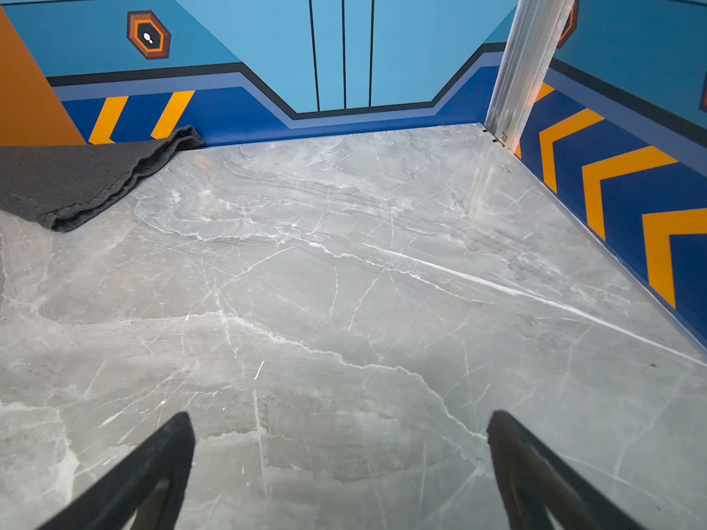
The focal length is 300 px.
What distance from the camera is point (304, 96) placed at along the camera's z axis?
15.59 inches

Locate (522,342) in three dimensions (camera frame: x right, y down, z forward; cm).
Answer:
(11.0, 4.7, 20.2)

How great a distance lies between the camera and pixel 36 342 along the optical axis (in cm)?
20.1

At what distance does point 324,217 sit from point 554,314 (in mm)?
199

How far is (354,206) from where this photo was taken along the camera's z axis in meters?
0.296

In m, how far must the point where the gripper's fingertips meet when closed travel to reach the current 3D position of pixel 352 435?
0.081

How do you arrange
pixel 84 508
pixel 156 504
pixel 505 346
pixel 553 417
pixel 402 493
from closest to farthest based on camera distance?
pixel 84 508
pixel 156 504
pixel 402 493
pixel 553 417
pixel 505 346

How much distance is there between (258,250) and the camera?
25.8cm

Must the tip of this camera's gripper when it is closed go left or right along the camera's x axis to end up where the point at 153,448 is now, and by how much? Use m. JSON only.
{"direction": "left", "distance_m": 0.047}

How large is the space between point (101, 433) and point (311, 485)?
0.407 feet

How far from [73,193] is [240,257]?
217 millimetres

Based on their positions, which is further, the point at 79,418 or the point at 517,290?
the point at 517,290

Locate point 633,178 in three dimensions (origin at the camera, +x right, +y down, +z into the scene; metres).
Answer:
(0.267, -0.078, 0.294)

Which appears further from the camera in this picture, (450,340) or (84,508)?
(450,340)

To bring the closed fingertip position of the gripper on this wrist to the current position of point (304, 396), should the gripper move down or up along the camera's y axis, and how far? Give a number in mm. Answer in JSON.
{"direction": "down", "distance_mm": 25}

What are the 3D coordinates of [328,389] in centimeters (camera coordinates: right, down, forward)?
(-1.6, 7.0, 18.1)

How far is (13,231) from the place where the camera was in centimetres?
27.5

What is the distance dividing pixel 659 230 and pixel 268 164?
392 mm

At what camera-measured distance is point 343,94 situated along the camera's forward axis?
0.403m

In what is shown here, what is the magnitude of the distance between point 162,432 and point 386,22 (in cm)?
43.1

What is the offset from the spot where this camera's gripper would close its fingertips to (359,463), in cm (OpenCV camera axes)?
(0.8, 4.8, 6.2)

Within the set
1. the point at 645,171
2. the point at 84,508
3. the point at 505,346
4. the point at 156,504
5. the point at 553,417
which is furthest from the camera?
the point at 645,171

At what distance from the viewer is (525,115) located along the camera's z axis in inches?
16.58

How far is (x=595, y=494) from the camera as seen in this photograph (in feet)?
0.212

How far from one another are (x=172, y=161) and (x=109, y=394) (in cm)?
27.5

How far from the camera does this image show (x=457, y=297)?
225 millimetres

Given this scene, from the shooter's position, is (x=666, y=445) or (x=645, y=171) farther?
(x=645, y=171)
